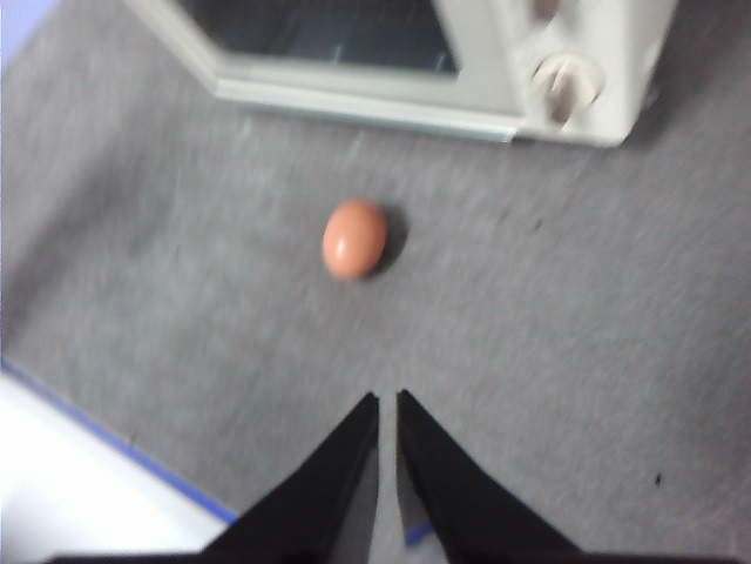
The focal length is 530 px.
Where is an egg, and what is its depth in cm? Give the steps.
Position in the image: (354, 240)
Opposite edges: (340, 279), (369, 201)
Span in pixels = √((369 - 340)² + (279 - 201)²) = 83 px
Real span ≈ 5.9 cm
Depth = focal length × real span / span in pixels = 530 × 5.9 / 83 = 37.7 cm
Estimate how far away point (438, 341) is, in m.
0.34
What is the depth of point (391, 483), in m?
0.32
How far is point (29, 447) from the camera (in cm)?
42.9
